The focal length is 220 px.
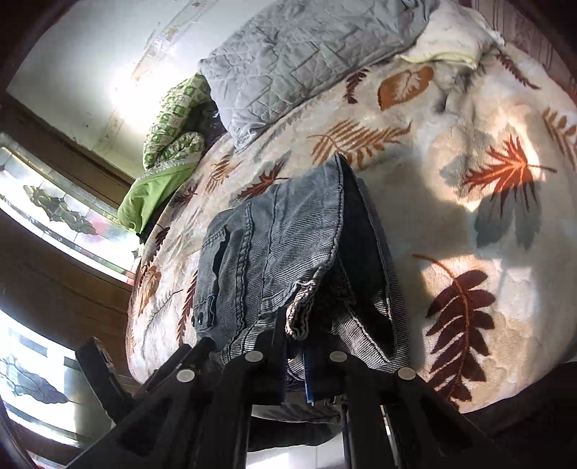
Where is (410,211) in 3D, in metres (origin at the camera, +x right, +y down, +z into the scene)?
(0.109, -0.040, 0.182)

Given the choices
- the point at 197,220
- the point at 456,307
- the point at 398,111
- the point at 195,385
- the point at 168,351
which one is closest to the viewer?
the point at 195,385

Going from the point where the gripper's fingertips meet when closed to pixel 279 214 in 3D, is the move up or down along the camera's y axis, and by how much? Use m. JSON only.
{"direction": "up", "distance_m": 0.075}

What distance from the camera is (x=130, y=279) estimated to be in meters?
0.919

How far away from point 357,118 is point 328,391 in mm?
373

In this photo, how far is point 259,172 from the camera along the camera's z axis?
0.403 meters

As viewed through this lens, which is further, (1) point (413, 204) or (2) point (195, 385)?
(1) point (413, 204)

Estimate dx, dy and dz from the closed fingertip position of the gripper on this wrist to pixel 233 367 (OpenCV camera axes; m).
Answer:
(-0.022, 0.004, -0.058)

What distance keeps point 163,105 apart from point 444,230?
974 mm

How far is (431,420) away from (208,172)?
70.2 centimetres

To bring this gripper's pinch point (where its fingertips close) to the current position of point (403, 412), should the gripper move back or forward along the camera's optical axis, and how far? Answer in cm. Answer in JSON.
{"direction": "back", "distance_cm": 7.9}

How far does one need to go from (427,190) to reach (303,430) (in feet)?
1.823

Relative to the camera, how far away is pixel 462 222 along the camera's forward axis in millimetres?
144

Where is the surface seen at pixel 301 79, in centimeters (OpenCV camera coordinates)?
(2.0, -38.3, 37.5)

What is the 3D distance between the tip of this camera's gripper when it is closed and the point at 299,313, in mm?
22

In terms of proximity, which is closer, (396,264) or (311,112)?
(396,264)

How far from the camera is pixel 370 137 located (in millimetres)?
262

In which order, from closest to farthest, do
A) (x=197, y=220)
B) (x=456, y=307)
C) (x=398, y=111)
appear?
(x=456, y=307) < (x=398, y=111) < (x=197, y=220)

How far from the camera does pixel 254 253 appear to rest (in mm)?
206

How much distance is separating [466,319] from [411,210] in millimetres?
108

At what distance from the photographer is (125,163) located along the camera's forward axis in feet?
3.205

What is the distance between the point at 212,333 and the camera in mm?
199

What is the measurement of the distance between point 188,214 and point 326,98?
0.461m

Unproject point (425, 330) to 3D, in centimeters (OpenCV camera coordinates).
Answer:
(10.0, 5.7, 13.8)

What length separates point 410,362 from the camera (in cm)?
13.4

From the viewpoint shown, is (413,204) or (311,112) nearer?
(413,204)

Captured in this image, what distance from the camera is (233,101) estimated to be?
0.443 meters
